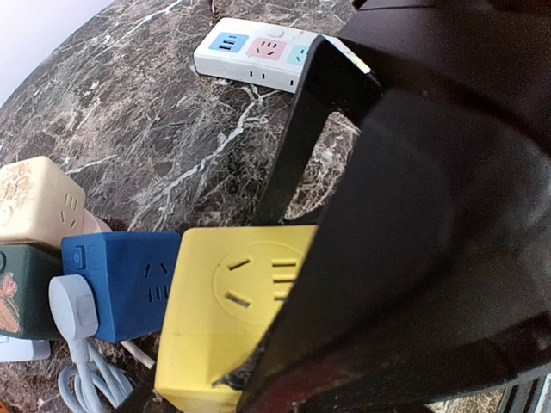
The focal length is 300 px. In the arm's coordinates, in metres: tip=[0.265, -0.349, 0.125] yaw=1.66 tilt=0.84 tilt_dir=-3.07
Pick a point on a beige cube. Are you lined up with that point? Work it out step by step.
Beige cube: pixel (40, 200)
Spot straight below the gripper: (275, 364)
Gap right in the image ≈ -0.149 m
Gap up in the image ≈ 0.081 m
Image right, in the arm's axes = (cos(yaw), sin(yaw)) = (cos(1.66), sin(1.66)) = (-0.089, 0.996)
Image up, in the arm's axes = (-sin(yaw), cos(yaw)) = (-0.996, -0.089)
Move = gap right * image right + gap up * image up = -0.149 * (-0.089, 0.996) + 0.081 * (-0.996, -0.089) = (-0.067, -0.156) m
New position = tip + move = (0.265, -0.349) + (-0.067, -0.156) = (0.198, -0.505) m
Distance to move = sqrt((-0.067)^2 + (-0.156)^2) = 0.170 m
Lined up (within 0.02 m)? 0.170 >= 0.02, so no
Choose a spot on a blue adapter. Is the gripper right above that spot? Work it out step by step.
Blue adapter: pixel (126, 267)
Spot straight below the gripper: (275, 364)
Gap right in the image ≈ -0.078 m
Gap up in the image ≈ 0.042 m
Image right, in the arm's axes = (cos(yaw), sin(yaw)) = (cos(1.66), sin(1.66)) = (-0.089, 0.996)
Image up, in the arm's axes = (-sin(yaw), cos(yaw)) = (-0.996, -0.089)
Move = gap right * image right + gap up * image up = -0.078 * (-0.089, 0.996) + 0.042 * (-0.996, -0.089) = (-0.035, -0.081) m
New position = tip + move = (0.265, -0.349) + (-0.035, -0.081) = (0.230, -0.430) m
Distance to move = sqrt((-0.035)^2 + (-0.081)^2) = 0.088 m
Lined up (within 0.02 m)? 0.088 >= 0.02, so no
